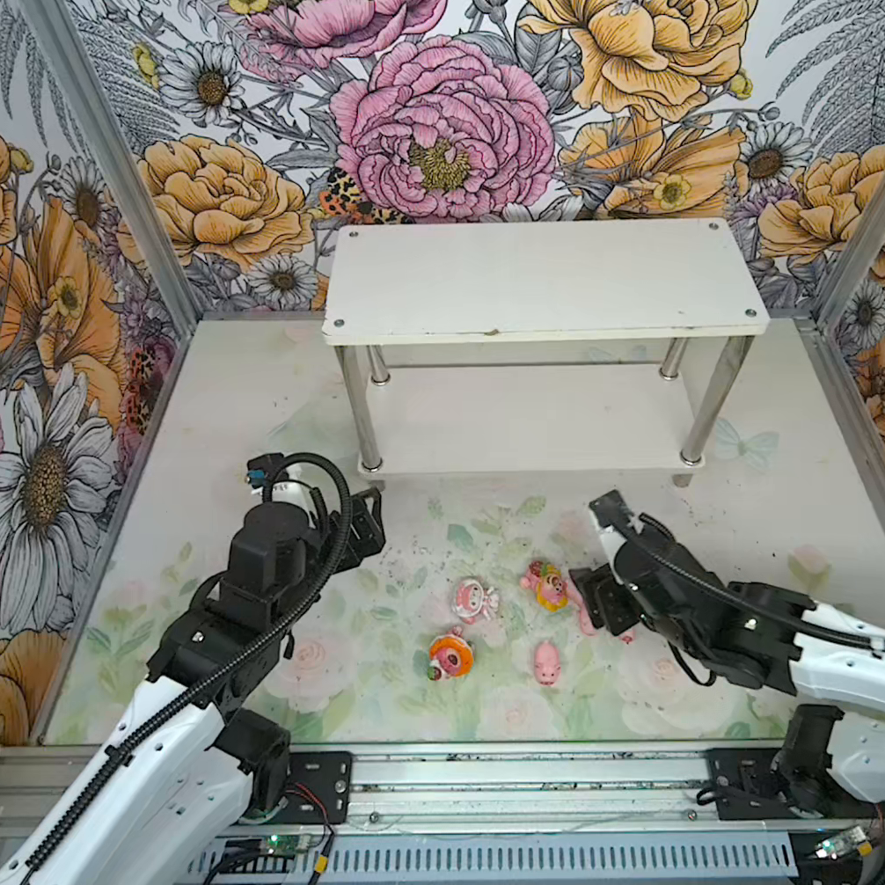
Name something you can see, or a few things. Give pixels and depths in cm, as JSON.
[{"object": "white two-tier shelf", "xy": [588, 347], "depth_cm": 117.0}, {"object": "pink pig toy front", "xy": [547, 662], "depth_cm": 82.3}]
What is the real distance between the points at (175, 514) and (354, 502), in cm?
40.9
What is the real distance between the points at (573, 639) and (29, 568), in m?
0.685
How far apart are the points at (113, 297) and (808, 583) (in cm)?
109.0
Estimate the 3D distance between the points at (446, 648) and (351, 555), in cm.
21.0
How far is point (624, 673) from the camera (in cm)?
83.9
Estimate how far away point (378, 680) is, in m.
0.830
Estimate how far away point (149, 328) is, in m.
1.129
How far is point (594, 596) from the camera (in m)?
0.729
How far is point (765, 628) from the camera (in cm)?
56.7
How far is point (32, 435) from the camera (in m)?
0.833
